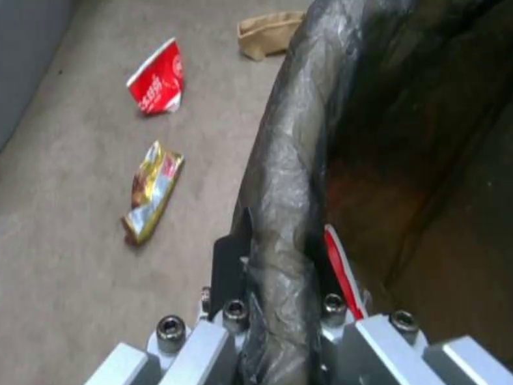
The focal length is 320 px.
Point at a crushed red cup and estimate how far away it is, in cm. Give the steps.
Location: (155, 85)
Edge pixels: (138, 106), (181, 65)
Size in pixels = √((181 − 138)² + (106 − 65)²) = 59 px
Physical size ≈ 14.1 cm
Distance from the camera = focal length × physical size ÷ size in pixels = 320 × 14.1 ÷ 59 = 76.5 cm
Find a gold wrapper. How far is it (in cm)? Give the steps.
Location: (155, 178)
Edge pixels: (128, 241), (167, 151)
Size in pixels = √((167 − 128)² + (241 − 151)²) = 98 px
Physical size ≈ 17.2 cm
Distance from the camera = focal length × physical size ÷ size in pixels = 320 × 17.2 ÷ 98 = 56.2 cm
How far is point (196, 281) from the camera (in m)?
0.52
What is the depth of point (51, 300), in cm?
49.1
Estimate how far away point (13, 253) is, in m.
0.53
